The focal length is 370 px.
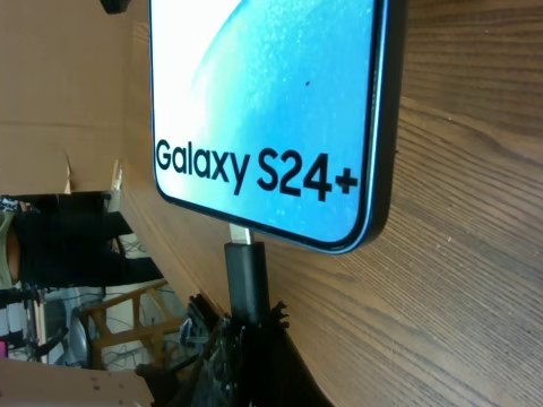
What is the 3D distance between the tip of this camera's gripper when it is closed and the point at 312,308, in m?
0.309

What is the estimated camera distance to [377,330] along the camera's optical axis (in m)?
0.331

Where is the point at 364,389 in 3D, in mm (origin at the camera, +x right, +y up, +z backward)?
(87, -174, -345)

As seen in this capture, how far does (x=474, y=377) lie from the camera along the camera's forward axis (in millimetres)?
269

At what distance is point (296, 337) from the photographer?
0.414 metres

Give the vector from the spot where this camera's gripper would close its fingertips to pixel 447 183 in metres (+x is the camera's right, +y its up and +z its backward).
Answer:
(0.133, 0.049, -0.179)

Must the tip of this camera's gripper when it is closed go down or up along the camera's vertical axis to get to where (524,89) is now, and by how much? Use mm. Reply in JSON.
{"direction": "up", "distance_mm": 106}

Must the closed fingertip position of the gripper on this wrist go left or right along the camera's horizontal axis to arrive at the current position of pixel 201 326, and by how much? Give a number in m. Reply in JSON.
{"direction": "left", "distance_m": 0.101}

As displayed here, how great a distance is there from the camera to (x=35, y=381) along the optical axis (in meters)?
0.295

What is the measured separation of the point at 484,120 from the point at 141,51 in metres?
0.652

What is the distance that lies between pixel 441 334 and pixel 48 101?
30.13 inches

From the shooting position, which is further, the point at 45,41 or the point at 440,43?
the point at 45,41

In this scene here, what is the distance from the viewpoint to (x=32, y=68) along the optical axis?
66.1 centimetres

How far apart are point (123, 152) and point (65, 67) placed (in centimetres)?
20.7

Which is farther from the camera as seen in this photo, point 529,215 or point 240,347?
point 529,215

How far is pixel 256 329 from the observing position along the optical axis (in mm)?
83

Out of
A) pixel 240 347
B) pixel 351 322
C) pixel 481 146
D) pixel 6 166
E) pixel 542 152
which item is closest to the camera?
pixel 240 347

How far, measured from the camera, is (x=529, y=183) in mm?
234

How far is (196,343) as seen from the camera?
0.559 m

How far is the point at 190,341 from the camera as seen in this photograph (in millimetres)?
575

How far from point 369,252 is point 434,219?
68 millimetres

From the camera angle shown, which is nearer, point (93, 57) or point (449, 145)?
point (449, 145)

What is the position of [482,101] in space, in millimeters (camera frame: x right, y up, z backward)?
(143, 70, -252)

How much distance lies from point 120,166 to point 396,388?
0.741 meters

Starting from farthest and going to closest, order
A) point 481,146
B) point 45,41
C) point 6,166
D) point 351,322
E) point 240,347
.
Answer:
1. point 6,166
2. point 45,41
3. point 351,322
4. point 481,146
5. point 240,347

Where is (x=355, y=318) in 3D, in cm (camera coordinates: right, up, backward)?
(7.9, -10.8, -34.9)

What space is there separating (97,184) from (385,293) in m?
0.725
